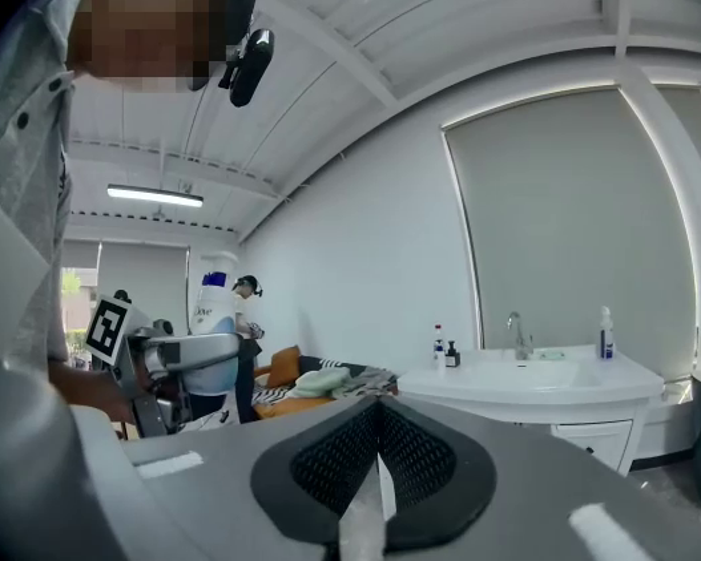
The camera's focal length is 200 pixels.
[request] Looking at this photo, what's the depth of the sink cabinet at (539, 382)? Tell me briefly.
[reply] It's about 0.46 meters away.
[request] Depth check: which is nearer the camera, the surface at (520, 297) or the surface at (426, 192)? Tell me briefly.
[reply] The surface at (520, 297), it seems.
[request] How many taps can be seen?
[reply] Just one
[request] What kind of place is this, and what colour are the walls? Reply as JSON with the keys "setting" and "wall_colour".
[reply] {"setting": "indoor room with a washbasin and a sofa", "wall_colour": "white"}
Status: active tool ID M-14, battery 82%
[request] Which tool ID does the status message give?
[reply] M-14
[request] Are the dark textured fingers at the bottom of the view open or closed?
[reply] Closed, with the tips together
